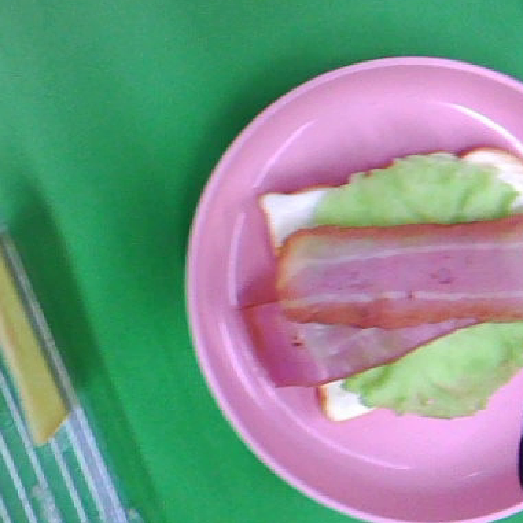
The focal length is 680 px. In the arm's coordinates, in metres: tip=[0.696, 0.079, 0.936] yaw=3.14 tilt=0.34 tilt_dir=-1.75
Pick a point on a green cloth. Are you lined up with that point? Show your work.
Green cloth: at (77, 87)
Where the gripper would land: (215, 306)
Offset right in the picture ≈ -0.065 m
Offset up in the picture ≈ 0.100 m
Picture right, in the arm's axes = (cos(yaw), sin(yaw)) = (cos(3.14), sin(3.14)) = (-1.000, 0.002)
Picture up, in the arm's axes = (-sin(yaw), cos(yaw)) = (-0.002, -1.000)
Move = offset right × picture right + offset up × picture up = -0.065 × (-1.000, 0.002) + 0.100 × (-0.002, -1.000) = (0.065, -0.100) m
Target = tip + move = (0.696, 0.079) + (0.065, -0.100) = (0.761, -0.021) m
Distance to move = √(0.065² + (-0.100)²) = 0.119 m
Lined up (within 0.02 m)? 0.119 ≥ 0.02, so no
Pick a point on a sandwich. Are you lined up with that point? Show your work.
Sandwich: at (427, 271)
Where the gripper would land: (215, 306)
Offset right in the picture ≈ 0.093 m
Offset up in the picture ≈ 0.017 m
Picture right, in the arm's axes = (cos(yaw), sin(yaw)) = (cos(3.14), sin(3.14)) = (-1.000, 0.002)
Picture up, in the arm's axes = (-sin(yaw), cos(yaw)) = (-0.002, -1.000)
Move = offset right × picture right + offset up × picture up = 0.093 × (-1.000, 0.002) + 0.017 × (-0.002, -1.000) = (-0.093, -0.017) m
Target = tip + move = (0.696, 0.079) + (-0.093, -0.017) = (0.603, 0.062) m
Distance to move = √((-0.093)² + (-0.017)²) = 0.095 m
Lined up (within 0.02 m)? 0.095 ≥ 0.02, so no
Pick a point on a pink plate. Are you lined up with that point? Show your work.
Pink plate: at (404, 471)
Where the gripper would land: (215, 306)
Offset right in the picture ≈ 0.089 m
Offset up in the picture ≈ -0.076 m
Picture right, in the arm's axes = (cos(yaw), sin(yaw)) = (cos(3.14), sin(3.14)) = (-1.000, 0.002)
Picture up, in the arm's axes = (-sin(yaw), cos(yaw)) = (-0.002, -1.000)
Move = offset right × picture right + offset up × picture up = 0.089 × (-1.000, 0.002) + (-0.076) × (-0.002, -1.000) = (-0.089, 0.076) m
Target = tip + move = (0.696, 0.079) + (-0.089, 0.076) = (0.607, 0.155) m
Distance to move = √((-0.089)² + 0.076²) = 0.117 m
Lined up (within 0.02 m)? 0.117 ≥ 0.02, so no
